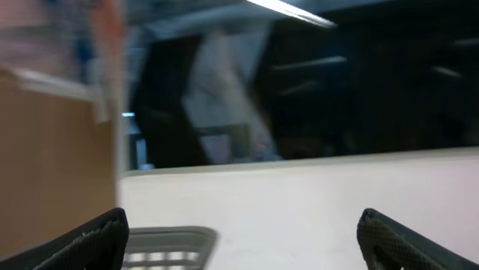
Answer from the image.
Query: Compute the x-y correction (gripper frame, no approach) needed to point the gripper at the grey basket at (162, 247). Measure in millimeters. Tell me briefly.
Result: It's 135 mm left and 279 mm down.
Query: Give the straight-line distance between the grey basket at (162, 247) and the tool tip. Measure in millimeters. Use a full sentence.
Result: Distance from the claw tips to the grey basket at (162, 247) is estimated at 376 mm.
